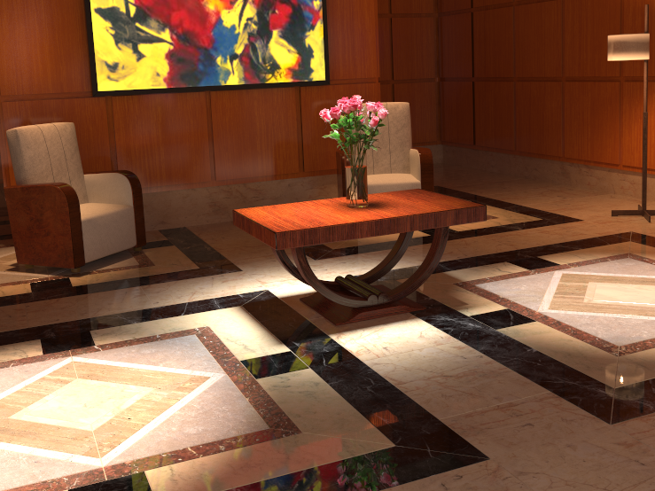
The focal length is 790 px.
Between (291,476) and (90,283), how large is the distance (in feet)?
9.36

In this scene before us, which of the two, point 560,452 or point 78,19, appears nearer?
point 560,452

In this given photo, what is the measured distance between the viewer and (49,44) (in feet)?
19.5

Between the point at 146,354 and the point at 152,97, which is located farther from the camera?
the point at 152,97

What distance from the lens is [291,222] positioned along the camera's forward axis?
387 cm

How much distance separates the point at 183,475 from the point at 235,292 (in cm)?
210

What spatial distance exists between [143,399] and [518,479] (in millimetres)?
1525

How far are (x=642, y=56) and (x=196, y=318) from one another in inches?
151

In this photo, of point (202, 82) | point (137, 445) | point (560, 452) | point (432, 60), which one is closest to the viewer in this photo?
point (560, 452)

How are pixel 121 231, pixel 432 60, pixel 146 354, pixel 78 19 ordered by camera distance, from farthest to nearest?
pixel 432 60, pixel 78 19, pixel 121 231, pixel 146 354

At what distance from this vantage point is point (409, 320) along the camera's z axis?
13.1 ft

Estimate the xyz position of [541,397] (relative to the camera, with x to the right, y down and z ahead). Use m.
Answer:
(0.82, 0.58, 3.04)

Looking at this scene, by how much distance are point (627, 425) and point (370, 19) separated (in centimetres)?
496

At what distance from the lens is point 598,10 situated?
7.01 metres

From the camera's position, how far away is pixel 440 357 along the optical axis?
3492mm

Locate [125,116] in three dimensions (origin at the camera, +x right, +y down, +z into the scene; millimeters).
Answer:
(-1616, -1032, 6268)

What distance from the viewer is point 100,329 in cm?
412

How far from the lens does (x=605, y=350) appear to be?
347cm

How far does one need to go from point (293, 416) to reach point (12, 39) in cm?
422

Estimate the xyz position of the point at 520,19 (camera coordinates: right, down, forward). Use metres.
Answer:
(2.04, -2.38, 8.08)

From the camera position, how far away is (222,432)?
9.52ft

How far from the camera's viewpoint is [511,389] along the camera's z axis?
3.12 metres

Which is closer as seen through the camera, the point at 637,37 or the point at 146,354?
the point at 146,354
